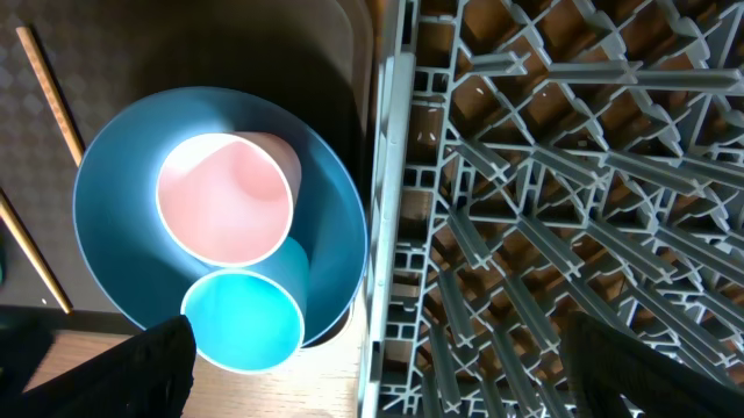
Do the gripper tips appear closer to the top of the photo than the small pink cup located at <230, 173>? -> No.
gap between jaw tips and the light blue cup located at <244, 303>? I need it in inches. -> Approximately 8.3 in.
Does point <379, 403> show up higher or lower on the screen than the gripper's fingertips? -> Lower.
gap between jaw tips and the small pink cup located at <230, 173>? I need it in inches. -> Approximately 8.3 in.
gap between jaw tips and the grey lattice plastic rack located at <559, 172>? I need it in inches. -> Approximately 8.7 in.
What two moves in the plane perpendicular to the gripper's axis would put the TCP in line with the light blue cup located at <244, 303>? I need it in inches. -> 3.7 in to the left and 4.4 in down.
